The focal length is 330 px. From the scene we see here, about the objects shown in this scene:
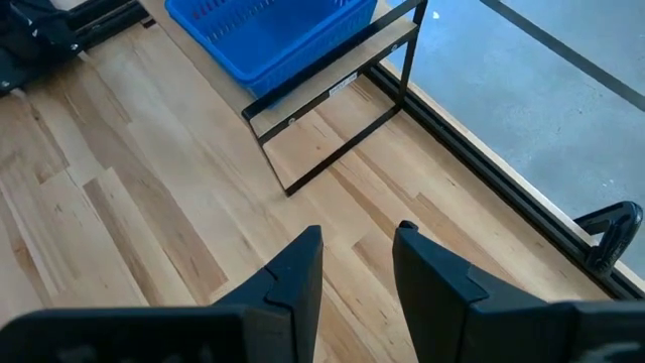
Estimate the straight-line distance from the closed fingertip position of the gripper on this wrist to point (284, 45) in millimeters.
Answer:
265

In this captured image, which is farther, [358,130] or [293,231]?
[358,130]

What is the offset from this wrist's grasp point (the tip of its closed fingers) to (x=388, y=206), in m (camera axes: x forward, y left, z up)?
(0.306, -0.062, -0.012)

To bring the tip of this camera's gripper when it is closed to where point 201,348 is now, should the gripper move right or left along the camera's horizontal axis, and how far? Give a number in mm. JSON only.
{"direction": "left", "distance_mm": 25}

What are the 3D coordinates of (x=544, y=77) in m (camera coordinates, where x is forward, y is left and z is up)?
(1.539, -1.014, 0.498)

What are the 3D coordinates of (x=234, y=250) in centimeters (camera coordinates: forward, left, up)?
(40.0, 11.8, -8.4)

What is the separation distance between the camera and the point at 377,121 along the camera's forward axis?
0.460 m

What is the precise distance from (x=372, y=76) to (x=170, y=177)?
31.9cm

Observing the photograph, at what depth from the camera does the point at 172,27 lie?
1.098ft

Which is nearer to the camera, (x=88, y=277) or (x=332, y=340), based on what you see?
(x=332, y=340)

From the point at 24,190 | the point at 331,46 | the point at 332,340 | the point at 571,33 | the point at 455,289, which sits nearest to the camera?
the point at 455,289

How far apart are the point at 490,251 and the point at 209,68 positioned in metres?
0.372

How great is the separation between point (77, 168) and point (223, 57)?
1.178 ft

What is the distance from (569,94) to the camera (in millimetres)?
1497

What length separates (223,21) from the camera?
0.310 m

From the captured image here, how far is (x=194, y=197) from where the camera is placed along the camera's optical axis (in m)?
0.429

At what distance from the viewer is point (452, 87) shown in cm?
153.7

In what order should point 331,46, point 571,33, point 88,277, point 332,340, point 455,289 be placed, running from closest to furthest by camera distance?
point 455,289, point 331,46, point 332,340, point 88,277, point 571,33

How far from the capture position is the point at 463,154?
1.396 feet

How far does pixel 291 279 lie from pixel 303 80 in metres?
0.237

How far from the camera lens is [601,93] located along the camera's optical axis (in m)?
1.493

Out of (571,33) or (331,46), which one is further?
(571,33)

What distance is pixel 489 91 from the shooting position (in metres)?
1.520

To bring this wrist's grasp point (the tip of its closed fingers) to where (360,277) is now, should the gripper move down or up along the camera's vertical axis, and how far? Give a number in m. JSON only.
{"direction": "down", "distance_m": 0.093}

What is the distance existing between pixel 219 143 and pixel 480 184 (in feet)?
1.167

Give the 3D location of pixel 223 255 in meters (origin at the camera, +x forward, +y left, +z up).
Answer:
(0.397, 0.131, -0.090)

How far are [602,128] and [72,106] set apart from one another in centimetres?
183.7
